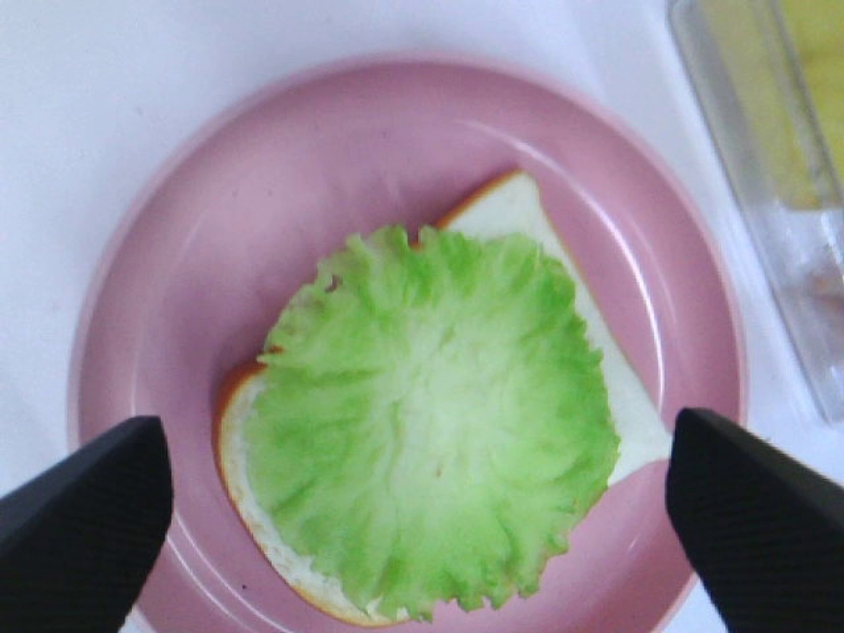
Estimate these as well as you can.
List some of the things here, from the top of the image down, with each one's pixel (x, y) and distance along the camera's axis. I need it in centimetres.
clear plastic container: [745, 66]; 21.5 cm
white bread slice: [509, 203]; 20.8 cm
pink plate: [193, 281]; 20.2 cm
green lettuce leaf: [430, 423]; 20.2 cm

